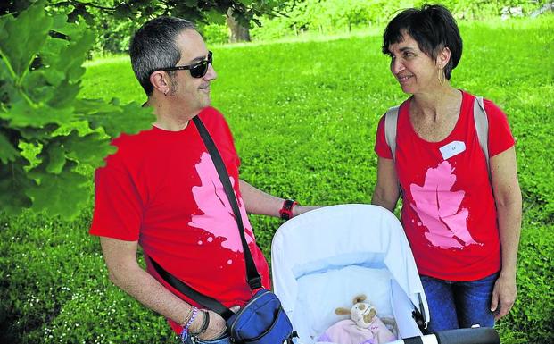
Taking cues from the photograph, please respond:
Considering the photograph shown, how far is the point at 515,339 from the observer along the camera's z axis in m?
3.83

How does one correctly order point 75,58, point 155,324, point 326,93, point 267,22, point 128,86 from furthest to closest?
point 267,22 > point 128,86 > point 326,93 > point 155,324 > point 75,58

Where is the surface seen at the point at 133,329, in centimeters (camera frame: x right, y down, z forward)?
(-106, 116, 428)

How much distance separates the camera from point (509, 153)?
2211mm

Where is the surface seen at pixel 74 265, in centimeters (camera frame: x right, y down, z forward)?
(-179, 83, 512)

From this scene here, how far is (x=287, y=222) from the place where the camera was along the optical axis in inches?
97.8

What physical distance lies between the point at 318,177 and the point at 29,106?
5253 millimetres

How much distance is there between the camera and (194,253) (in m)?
2.07

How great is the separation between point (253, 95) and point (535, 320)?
6001 mm

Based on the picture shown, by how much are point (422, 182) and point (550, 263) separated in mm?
2744

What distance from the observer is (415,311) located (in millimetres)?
2365

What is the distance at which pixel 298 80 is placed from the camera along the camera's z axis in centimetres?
961

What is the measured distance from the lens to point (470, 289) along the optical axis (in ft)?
7.95

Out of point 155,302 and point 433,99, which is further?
point 433,99

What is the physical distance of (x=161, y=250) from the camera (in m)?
2.07

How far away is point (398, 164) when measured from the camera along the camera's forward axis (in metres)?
2.40

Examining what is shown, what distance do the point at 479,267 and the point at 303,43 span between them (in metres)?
10.1

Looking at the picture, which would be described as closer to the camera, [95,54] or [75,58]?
[75,58]

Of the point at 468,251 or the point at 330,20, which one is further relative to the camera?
the point at 330,20

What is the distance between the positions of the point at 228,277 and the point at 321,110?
242 inches

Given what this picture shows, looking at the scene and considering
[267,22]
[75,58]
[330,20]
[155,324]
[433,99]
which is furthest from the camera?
[267,22]

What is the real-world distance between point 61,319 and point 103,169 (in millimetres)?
2966

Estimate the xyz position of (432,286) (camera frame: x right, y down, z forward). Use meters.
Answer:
(0.66, 0.49, 2.47)
